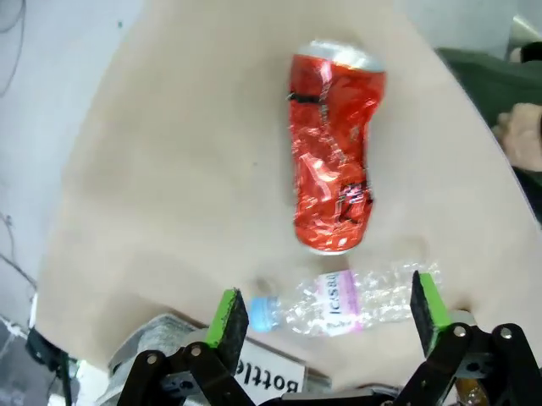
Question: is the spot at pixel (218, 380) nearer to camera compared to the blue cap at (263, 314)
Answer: Yes

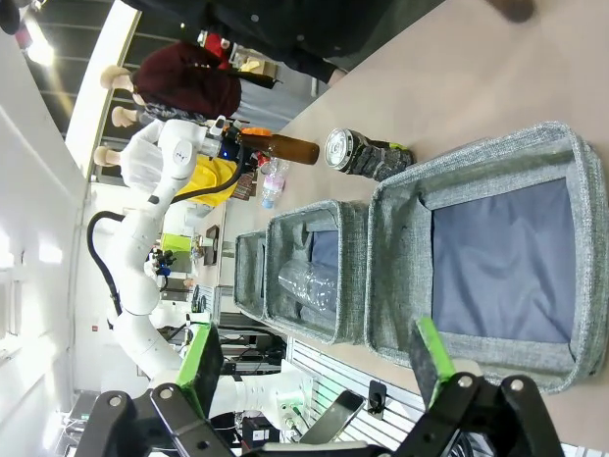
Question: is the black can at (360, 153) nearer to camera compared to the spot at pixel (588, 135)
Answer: No

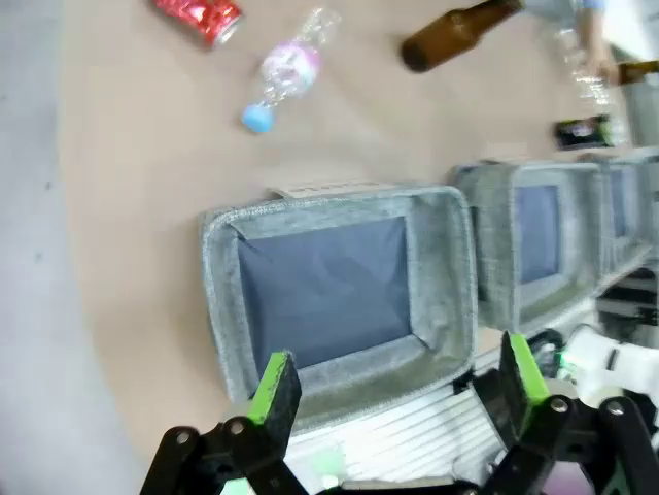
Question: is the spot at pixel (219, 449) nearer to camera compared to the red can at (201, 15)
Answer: Yes

